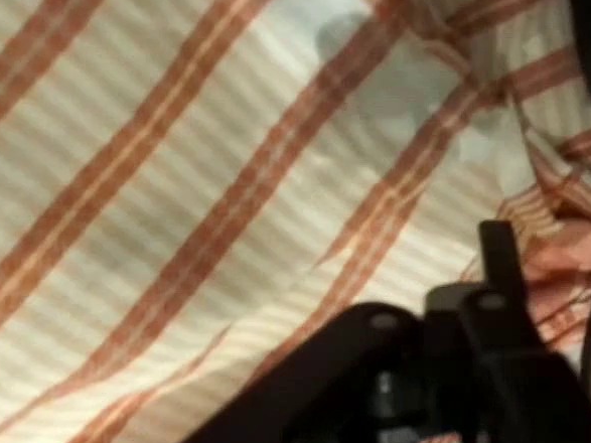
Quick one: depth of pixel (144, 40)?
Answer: approx. 17.1 centimeters
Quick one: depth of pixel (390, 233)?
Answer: approx. 19.4 centimeters
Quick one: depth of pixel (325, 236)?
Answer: approx. 19.2 centimeters
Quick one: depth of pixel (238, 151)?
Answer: approx. 18.4 centimeters
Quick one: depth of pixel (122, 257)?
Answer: approx. 18.4 centimeters
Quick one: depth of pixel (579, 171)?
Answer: approx. 20.6 centimeters
